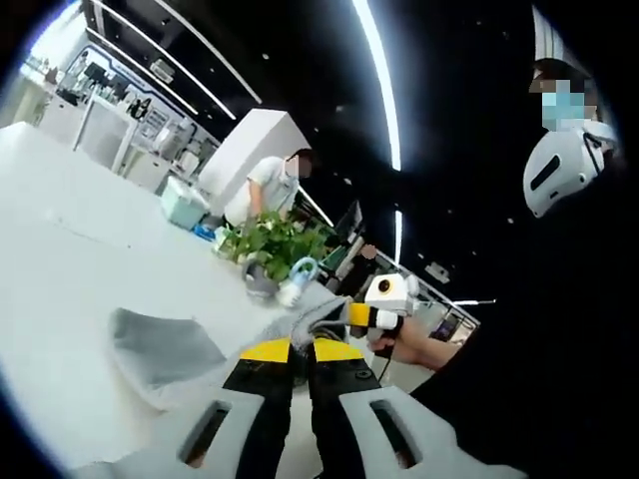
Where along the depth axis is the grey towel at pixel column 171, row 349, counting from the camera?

about 24 cm

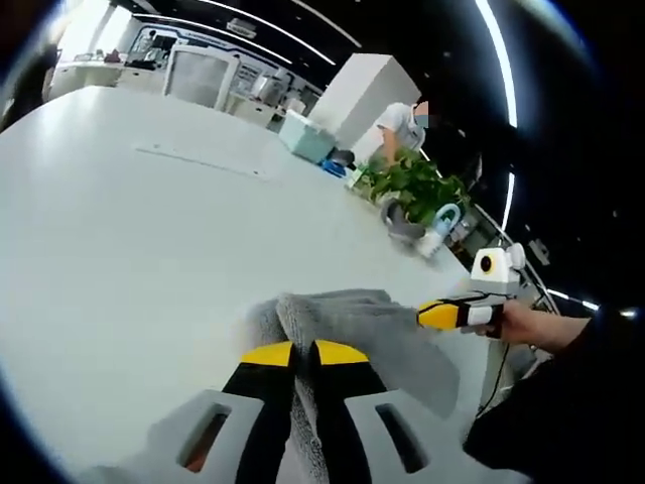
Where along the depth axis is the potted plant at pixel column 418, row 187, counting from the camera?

about 60 cm

